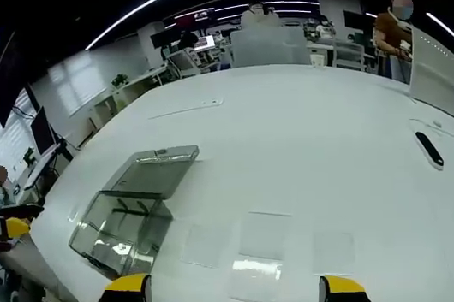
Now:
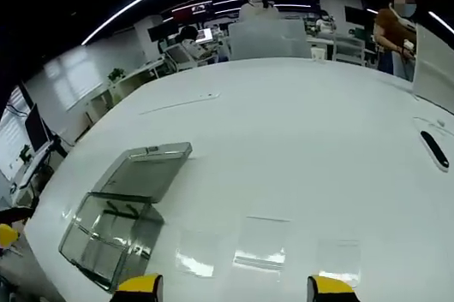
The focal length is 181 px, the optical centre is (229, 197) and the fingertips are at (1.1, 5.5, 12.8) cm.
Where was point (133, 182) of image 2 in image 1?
[142, 182]
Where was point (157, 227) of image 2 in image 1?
[166, 222]
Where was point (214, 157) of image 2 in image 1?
[219, 159]
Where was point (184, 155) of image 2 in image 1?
[191, 157]
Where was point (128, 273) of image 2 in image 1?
[138, 265]
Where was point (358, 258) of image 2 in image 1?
[355, 253]
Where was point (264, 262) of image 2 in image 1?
[266, 253]
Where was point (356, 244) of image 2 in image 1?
[353, 238]
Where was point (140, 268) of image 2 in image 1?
[149, 260]
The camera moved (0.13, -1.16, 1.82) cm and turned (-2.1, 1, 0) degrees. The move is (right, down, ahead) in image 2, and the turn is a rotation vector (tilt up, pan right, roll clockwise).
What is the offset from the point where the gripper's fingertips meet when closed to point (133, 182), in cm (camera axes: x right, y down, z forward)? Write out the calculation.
Match in image 1: (142, 182)
Lens distortion: too large to triangulate
Depth ≈ 25.8 cm
Right of the camera ≈ -15.3 cm
Down from the camera ≈ -2.3 cm
Offset = (right, down, depth) - fingertips = (-15.3, -2.3, 25.8) - (1.1, 5.5, 12.8) = (-16.4, -7.8, 13.0) cm
Between the fingers? no
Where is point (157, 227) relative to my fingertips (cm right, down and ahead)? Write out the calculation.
Match in image 1: (166, 222)
Lens distortion: small
With the camera's turn undone = (166, 222) rotated by (2.1, -1, 0) degrees = (163, 215)
Shift in y = 215 - 227 = -12 px
Pixels from centre = 215 - 197 = 18 px
Depth = (focal length · move down - pixels from centre · move ahead) / shift = (181 · (-1.16) - 18 · 1.82) / (-12) = (-209.96 - 32.76) / (-12) = -242.72 / (-12) = 20.2 cm
Right of the camera ≈ -8.6 cm
Down from the camera ≈ 3.6 cm
Offset = (right, down, depth) - fingertips = (-8.6, 3.6, 20.2) - (1.1, 5.5, 12.8) = (-9.7, -1.9, 7.4) cm
Between the fingers? no
